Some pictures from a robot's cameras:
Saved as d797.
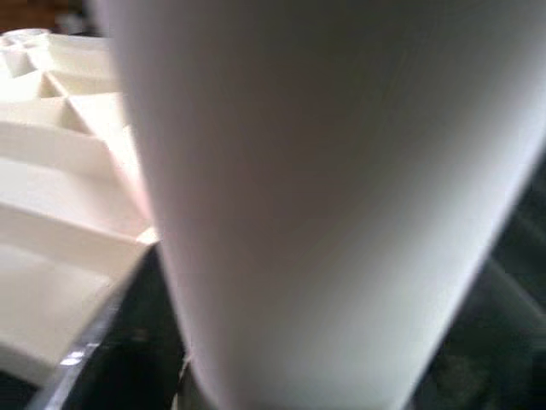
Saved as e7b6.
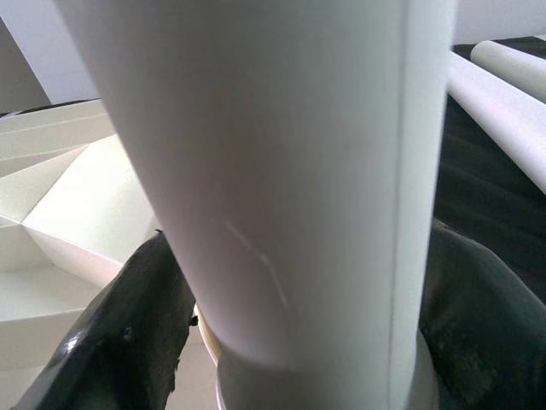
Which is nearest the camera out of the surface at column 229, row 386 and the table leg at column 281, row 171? I'd say the table leg at column 281, row 171.
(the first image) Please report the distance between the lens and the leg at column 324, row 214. I'd say 4.9 cm.
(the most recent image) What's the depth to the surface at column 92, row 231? Somewhere near 21.8 cm.
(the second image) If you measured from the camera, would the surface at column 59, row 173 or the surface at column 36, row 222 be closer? Should be the surface at column 36, row 222.
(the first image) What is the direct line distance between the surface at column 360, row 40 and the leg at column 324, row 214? roughly 2.3 cm
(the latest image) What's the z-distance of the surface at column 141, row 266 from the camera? 6.9 cm.
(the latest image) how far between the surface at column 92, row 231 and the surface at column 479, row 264 It comes to 21.6 cm.
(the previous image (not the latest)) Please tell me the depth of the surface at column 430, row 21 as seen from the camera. About 3.9 cm from the camera.
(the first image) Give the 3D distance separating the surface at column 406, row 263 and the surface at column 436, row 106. Roughly 2.4 cm.
